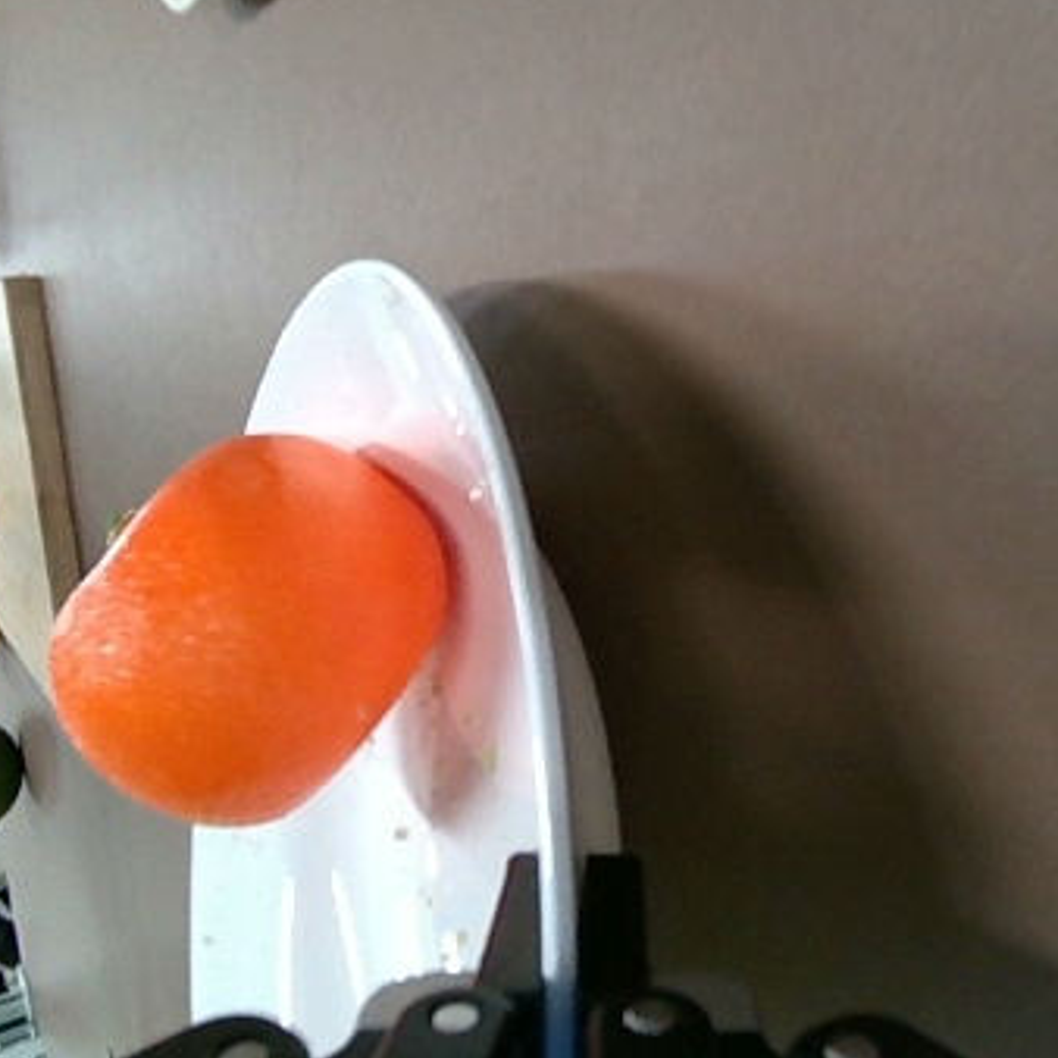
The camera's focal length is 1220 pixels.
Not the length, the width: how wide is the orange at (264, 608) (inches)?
2.7 inches
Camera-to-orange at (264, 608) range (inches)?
7.7 inches
